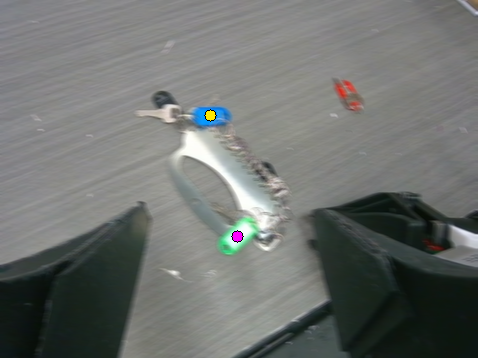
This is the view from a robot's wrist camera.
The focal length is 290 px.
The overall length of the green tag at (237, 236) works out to 4.7 cm.
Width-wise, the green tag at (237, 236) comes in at 2.2 cm.
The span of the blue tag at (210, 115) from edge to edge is 2.3 cm.
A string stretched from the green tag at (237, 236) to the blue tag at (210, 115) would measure 14.6 cm.
